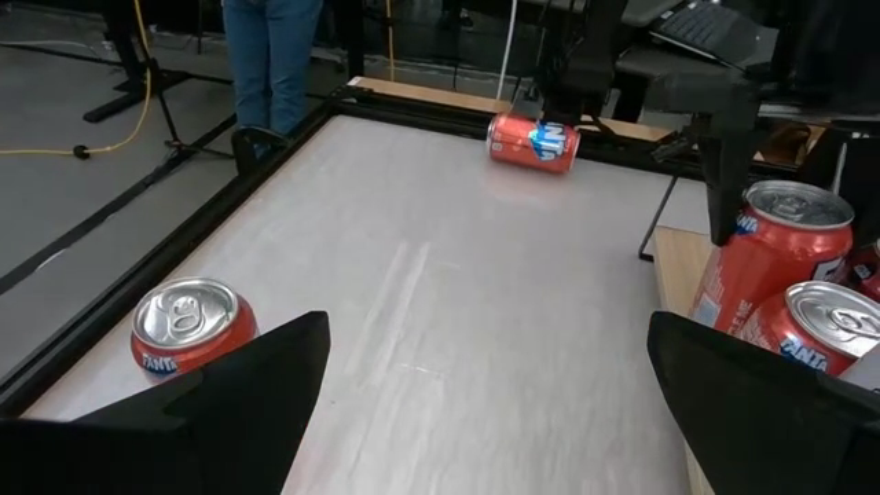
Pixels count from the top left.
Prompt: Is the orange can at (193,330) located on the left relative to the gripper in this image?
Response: Yes

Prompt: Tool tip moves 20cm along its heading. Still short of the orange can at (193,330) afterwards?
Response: No

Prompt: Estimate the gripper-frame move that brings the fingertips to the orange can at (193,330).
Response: Left by 14.5cm, down by 6.5cm and forward by 11.2cm

